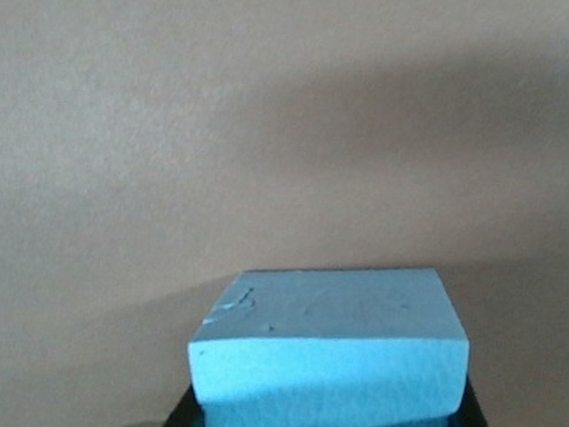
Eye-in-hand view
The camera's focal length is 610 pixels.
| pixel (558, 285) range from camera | 18.2cm. |
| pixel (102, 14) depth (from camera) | 18.2cm. |
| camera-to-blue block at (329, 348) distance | 13.3cm. |
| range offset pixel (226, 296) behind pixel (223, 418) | 2.8cm. |
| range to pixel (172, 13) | 18.0cm. |
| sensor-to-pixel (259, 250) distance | 18.9cm. |
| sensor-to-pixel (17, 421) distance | 20.5cm. |
